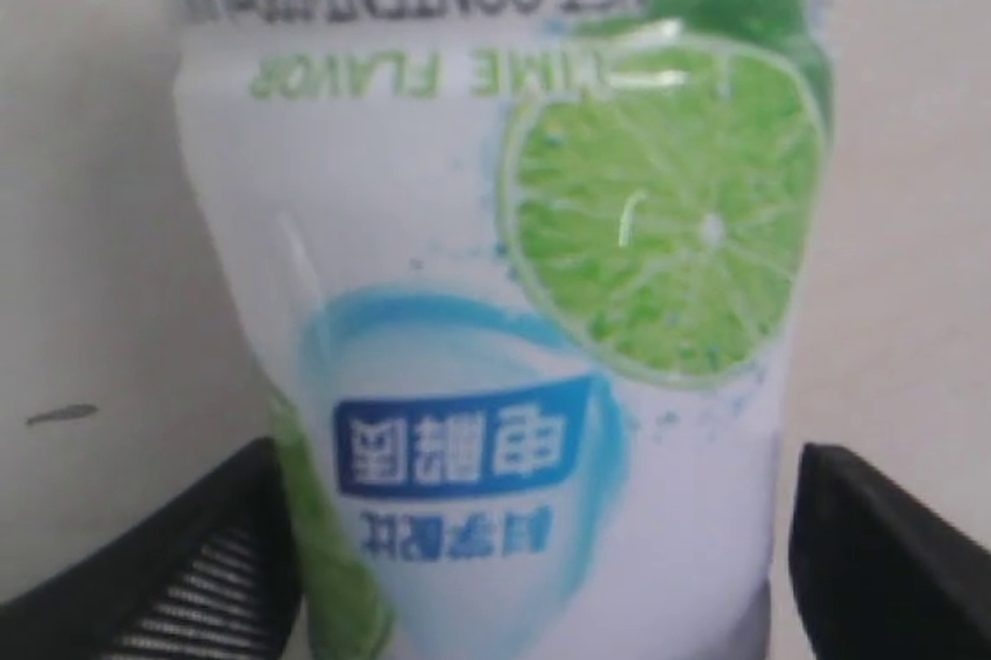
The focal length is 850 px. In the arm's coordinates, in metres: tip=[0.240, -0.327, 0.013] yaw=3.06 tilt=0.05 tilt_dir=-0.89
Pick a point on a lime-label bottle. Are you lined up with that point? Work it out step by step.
Lime-label bottle: pixel (520, 245)
Going straight down, the gripper lands at: (562, 502)
Offset right in the picture ≈ -0.003 m
Offset up in the picture ≈ 0.048 m
Picture right, in the arm's axes = (cos(yaw), sin(yaw)) = (cos(3.06), sin(3.06)) = (-0.997, 0.082)
Picture up, in the arm's axes = (-sin(yaw), cos(yaw)) = (-0.082, -0.997)
Move = offset right × picture right + offset up × picture up = -0.003 × (-0.997, 0.082) + 0.048 × (-0.082, -0.997) = (-0.001, -0.048) m
New position = tip + move = (0.240, -0.327) + (-0.001, -0.048) = (0.239, -0.375) m
Distance to move = √((-0.001)² + (-0.048)²) = 0.048 m
Lined up (within 0.02 m)? 0.048 ≥ 0.02, so no
